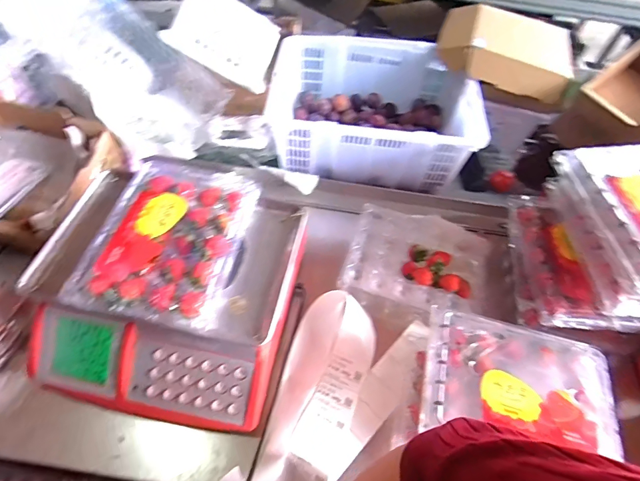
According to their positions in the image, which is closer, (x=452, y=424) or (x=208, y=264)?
(x=452, y=424)

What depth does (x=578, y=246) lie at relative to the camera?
572 mm

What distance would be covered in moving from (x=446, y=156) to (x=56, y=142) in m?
0.740

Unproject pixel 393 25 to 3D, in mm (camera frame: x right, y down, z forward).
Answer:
(385, -1123, 1976)

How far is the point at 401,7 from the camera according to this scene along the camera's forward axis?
191.2 cm

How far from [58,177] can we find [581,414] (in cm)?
91.2

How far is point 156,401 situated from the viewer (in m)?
0.499

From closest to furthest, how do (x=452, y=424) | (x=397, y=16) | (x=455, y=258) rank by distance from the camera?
(x=452, y=424)
(x=455, y=258)
(x=397, y=16)

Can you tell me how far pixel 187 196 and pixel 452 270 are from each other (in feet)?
1.505

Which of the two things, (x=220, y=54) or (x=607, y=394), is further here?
(x=220, y=54)

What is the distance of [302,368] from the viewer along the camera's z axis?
0.571 meters

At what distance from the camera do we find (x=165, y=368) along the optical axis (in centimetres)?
49.6

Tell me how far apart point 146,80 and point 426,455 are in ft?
2.672

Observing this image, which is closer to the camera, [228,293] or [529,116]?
[228,293]

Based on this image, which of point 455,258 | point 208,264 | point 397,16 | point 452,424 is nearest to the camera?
point 452,424

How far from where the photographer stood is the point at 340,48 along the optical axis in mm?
788

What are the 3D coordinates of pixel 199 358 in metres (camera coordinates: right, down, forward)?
(-0.158, 0.154, 0.496)

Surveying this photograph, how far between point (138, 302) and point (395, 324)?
40.0 centimetres

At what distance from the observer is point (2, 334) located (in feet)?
1.723

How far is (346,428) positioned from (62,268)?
0.443 metres

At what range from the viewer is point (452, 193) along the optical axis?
763 mm

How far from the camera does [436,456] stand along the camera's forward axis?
11.16 inches

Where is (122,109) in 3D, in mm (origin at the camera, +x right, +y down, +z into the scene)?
(-393, -260, 752)
